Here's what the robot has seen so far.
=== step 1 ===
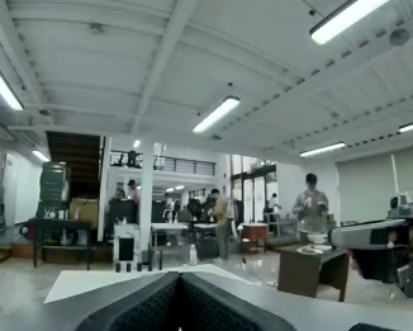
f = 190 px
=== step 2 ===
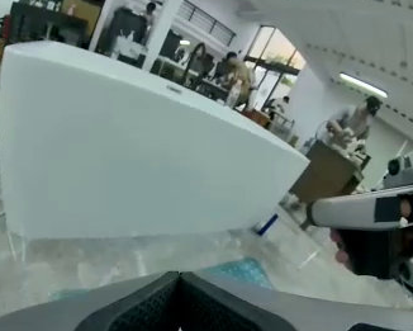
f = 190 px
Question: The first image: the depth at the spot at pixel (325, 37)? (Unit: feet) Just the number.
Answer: 4.7

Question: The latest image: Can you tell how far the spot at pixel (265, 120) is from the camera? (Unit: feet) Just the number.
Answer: 15.9

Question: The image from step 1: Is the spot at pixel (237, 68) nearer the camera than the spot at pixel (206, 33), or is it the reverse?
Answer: spot at pixel (206, 33)

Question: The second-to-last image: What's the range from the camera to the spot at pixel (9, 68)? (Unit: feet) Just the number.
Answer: 5.5

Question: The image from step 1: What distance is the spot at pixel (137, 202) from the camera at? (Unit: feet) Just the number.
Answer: 13.9

